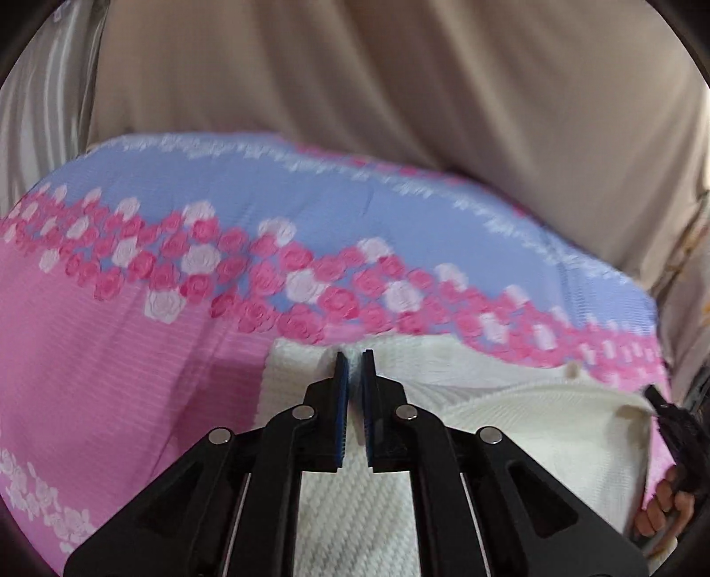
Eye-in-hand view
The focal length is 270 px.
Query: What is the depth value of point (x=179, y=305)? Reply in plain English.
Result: Point (x=179, y=305) appears at a camera distance of 16.9 cm.
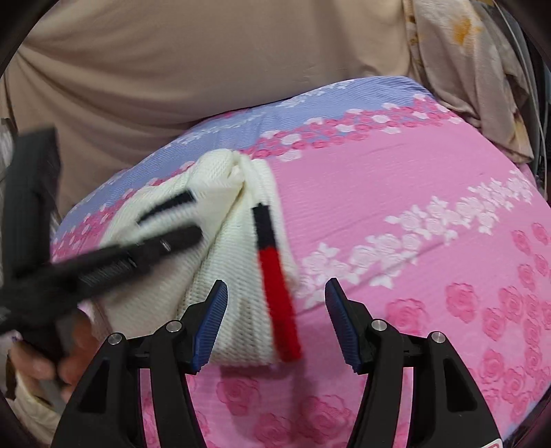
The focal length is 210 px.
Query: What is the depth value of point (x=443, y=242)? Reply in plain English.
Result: Point (x=443, y=242) appears at a camera distance of 15.2 cm.
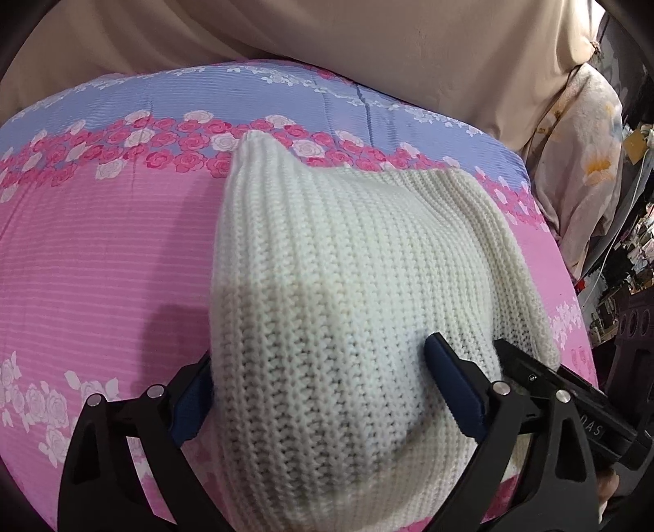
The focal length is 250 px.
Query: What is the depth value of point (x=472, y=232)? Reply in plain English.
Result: Point (x=472, y=232) appears at a camera distance of 16.2 cm.
